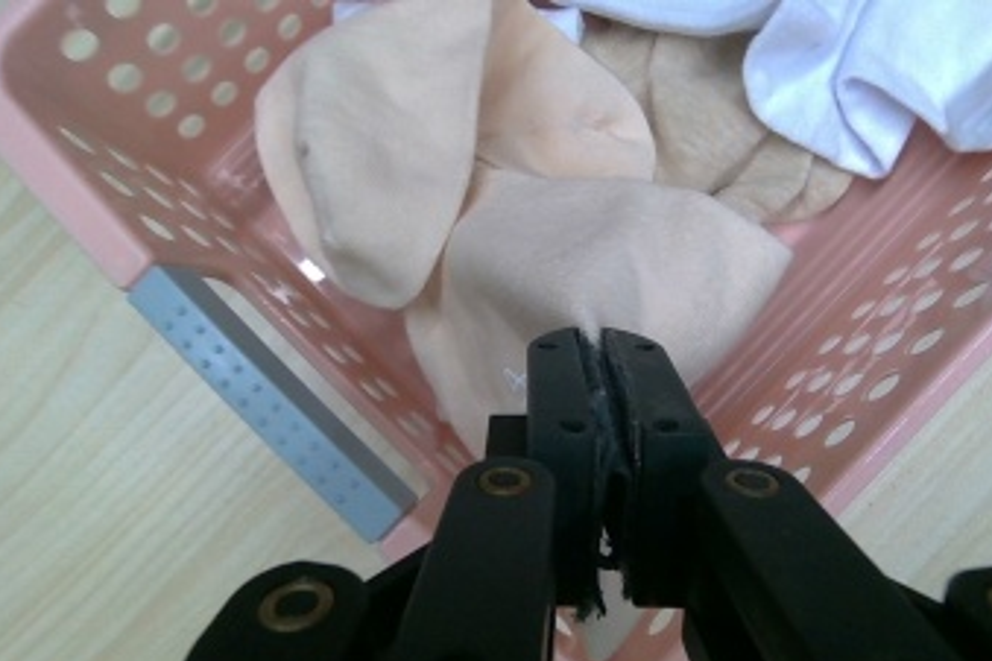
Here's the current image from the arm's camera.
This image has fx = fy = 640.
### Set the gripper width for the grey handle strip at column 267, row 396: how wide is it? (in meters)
It's about 0.014 meters across.

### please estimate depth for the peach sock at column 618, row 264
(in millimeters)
I'd say 147 millimeters.

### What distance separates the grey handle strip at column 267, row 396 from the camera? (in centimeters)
Approximately 13.8 centimeters.

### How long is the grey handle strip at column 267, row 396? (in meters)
That's around 0.077 meters.

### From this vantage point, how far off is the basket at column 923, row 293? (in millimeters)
That's 171 millimeters.

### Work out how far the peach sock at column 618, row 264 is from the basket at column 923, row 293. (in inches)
Approximately 3.5 inches.

